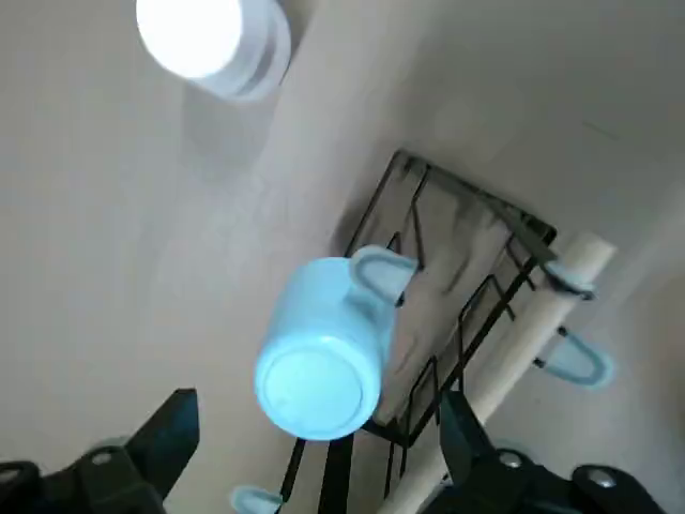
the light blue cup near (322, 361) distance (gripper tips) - 22 mm
